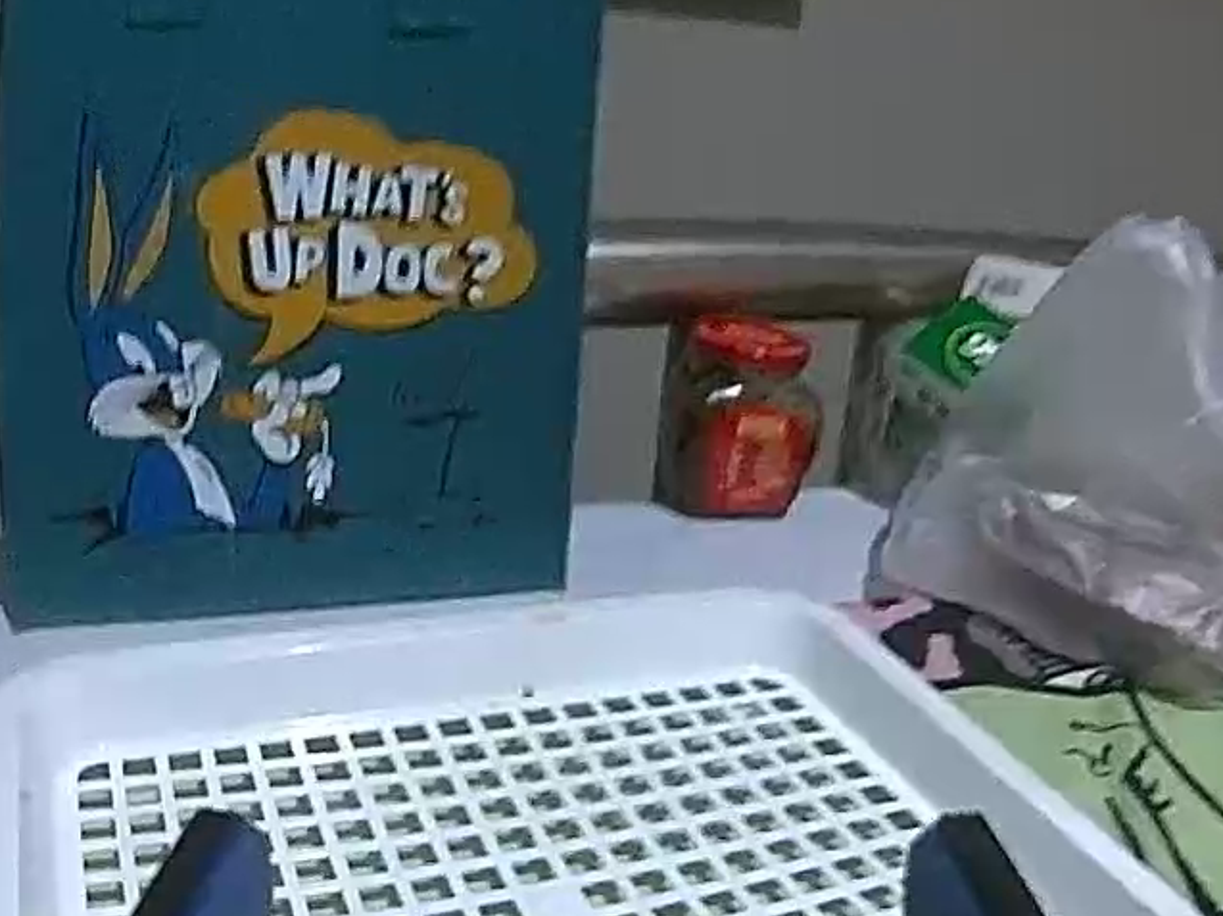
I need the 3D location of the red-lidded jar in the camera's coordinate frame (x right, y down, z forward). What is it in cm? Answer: (7.9, -3.8, 62.7)
